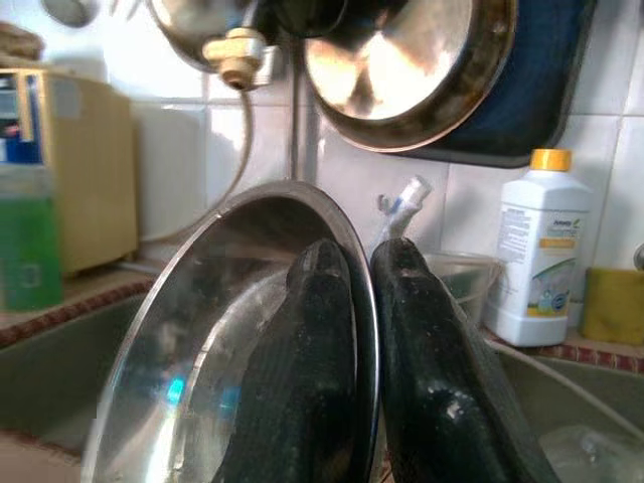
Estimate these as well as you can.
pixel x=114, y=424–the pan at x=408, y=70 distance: 43.0 centimeters.
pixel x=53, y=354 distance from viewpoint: 46.2 centimeters.
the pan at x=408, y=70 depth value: 45.4 centimeters.
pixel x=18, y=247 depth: 45.5 centimeters.
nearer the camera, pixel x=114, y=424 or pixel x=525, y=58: Pixel x=114, y=424.
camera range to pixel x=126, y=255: 67.1 centimeters.
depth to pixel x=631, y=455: 40.4 centimeters.
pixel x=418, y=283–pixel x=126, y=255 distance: 68.6 centimeters.
